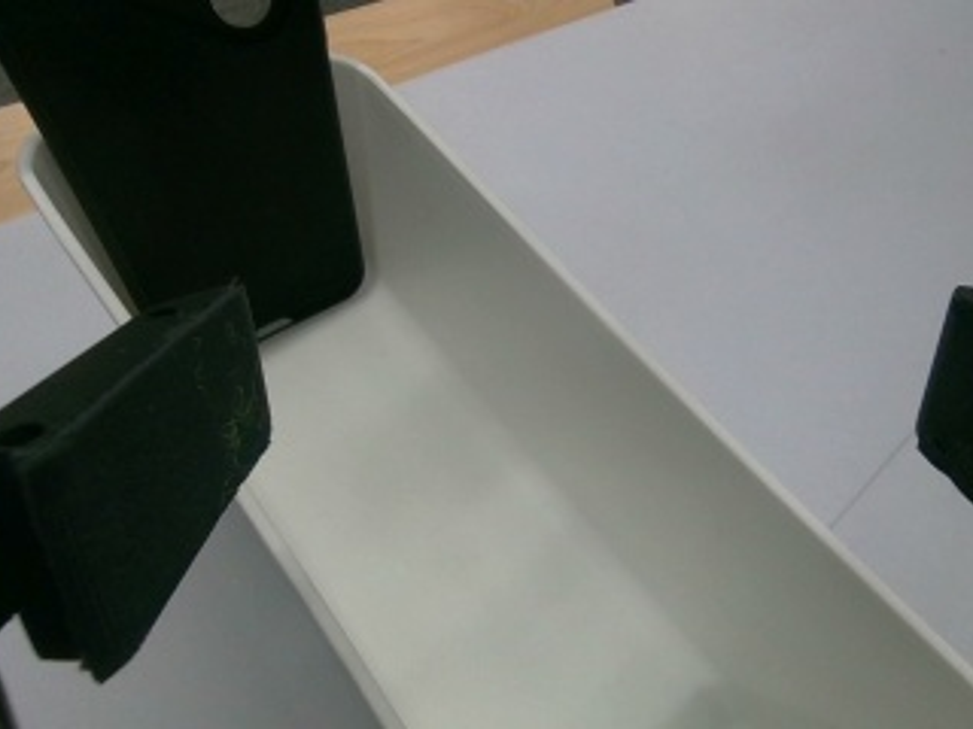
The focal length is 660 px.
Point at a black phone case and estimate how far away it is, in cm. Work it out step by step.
Position in the image: (180, 101)
Edge pixels: (64, 175), (340, 128)
Size in pixels = sqrt((340 - 64)^2 + (175 - 128)^2) = 280 px
Actual size: about 7.8 cm
Distance = focal length * actual size / size in pixels = 660 * 7.8 / 280 = 18.4 cm
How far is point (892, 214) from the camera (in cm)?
36.3
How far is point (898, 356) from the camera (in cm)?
30.6
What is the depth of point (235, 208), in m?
0.208
